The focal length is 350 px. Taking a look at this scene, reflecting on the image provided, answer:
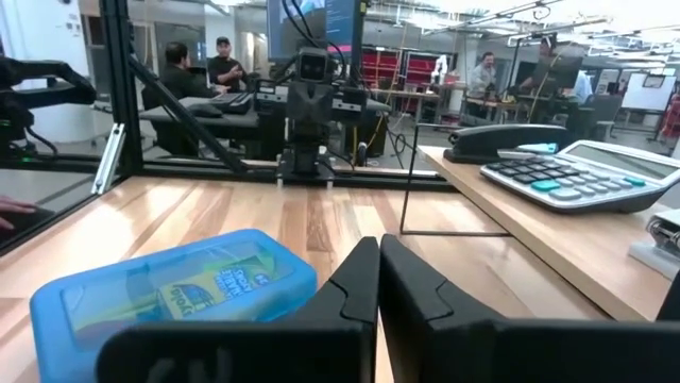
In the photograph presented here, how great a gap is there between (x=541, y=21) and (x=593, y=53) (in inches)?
30.28

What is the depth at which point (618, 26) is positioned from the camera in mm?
4274

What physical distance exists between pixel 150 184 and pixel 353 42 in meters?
0.648

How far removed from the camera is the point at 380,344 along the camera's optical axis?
331 mm

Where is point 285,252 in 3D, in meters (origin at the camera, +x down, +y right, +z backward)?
(0.064, -0.063, -0.372)

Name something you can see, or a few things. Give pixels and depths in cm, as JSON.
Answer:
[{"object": "yellow-green crayon box", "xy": [202, 289], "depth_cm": 30.5}]

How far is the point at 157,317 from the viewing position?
0.880ft

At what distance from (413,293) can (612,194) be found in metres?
0.315

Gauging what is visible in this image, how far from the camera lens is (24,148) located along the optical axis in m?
0.703

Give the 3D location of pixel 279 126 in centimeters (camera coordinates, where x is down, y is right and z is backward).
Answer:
(-21.9, -20.7, -111.9)

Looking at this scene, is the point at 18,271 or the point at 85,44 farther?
the point at 85,44

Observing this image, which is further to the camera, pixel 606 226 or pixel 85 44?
pixel 85 44

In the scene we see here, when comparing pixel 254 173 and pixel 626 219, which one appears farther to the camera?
pixel 254 173

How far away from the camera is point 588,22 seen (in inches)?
171.93

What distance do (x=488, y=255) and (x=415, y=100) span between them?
4.511 meters

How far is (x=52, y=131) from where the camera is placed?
10.513 ft

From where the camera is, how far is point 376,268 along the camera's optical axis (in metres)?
0.081

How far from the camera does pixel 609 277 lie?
0.198 meters
